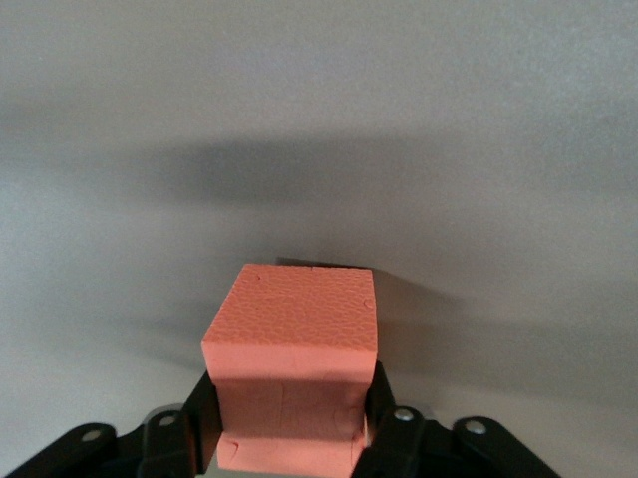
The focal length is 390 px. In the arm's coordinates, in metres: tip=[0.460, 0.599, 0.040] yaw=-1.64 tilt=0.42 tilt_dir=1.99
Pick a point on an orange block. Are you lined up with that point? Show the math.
Orange block: pixel (294, 319)
Going straight down, the gripper lands at: (296, 380)
Error right in the image ~ 0.006 m
Error up in the image ~ 0.039 m
Image right, in the arm's axes = (cos(yaw), sin(yaw)) = (cos(-1.64), sin(-1.64)) = (-0.069, -0.998)
Image up, in the arm's axes = (-sin(yaw), cos(yaw)) = (0.998, -0.069)
Move = error right * image right + error up * image up = 0.006 * (-0.069, -0.998) + 0.039 * (0.998, -0.069) = (0.039, -0.009) m
New position = tip + move = (0.460, 0.599) + (0.039, -0.009) = (0.499, 0.590) m
Length of the move = sqrt(0.039**2 + (-0.009)**2) = 0.040 m
Lined up (within 0.02 m)? 0.040 >= 0.02, so no
